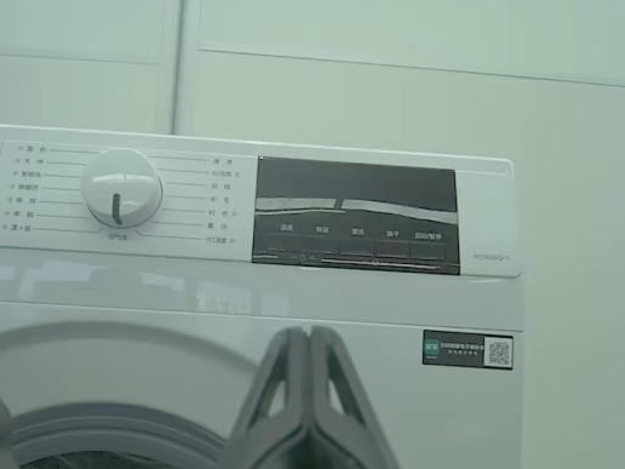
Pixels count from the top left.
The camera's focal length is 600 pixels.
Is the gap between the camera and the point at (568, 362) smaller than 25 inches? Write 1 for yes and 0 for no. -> 0
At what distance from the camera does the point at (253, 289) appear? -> 16.0 inches
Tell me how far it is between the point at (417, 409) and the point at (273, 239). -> 6.0 inches
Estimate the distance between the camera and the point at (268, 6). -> 40.9 inches
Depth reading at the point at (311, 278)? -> 16.2 inches
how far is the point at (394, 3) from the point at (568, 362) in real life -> 28.6 inches
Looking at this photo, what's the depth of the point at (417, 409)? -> 16.0 inches
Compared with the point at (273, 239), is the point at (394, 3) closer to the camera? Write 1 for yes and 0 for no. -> 0
